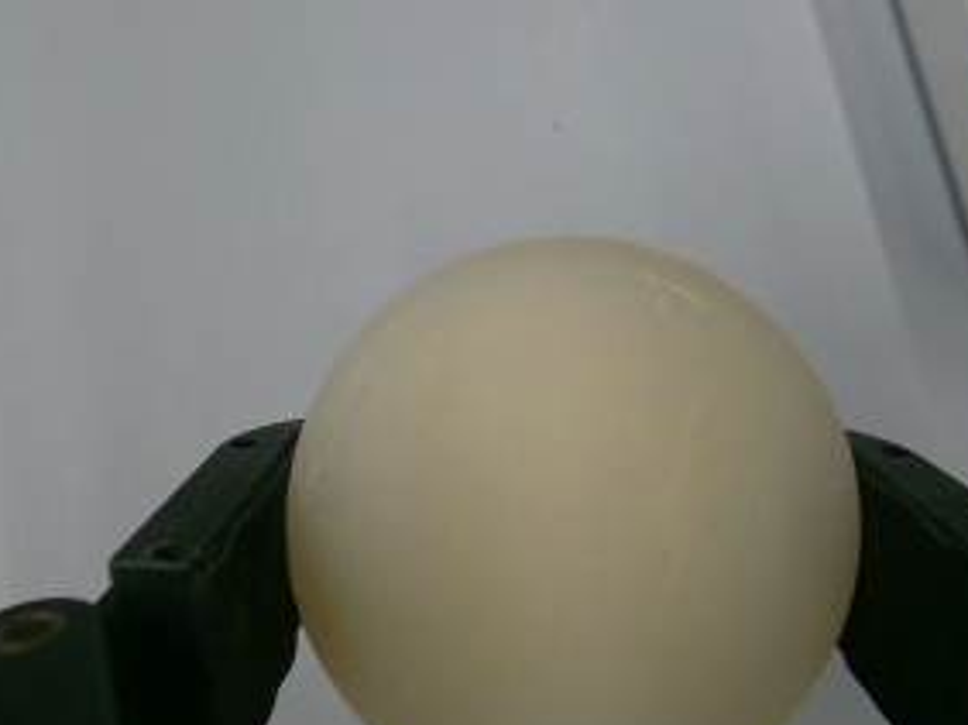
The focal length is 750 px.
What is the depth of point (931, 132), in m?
0.160
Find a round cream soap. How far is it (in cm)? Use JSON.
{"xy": [571, 499], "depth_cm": 6.7}
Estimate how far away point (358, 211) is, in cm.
16.6
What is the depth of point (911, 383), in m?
0.152
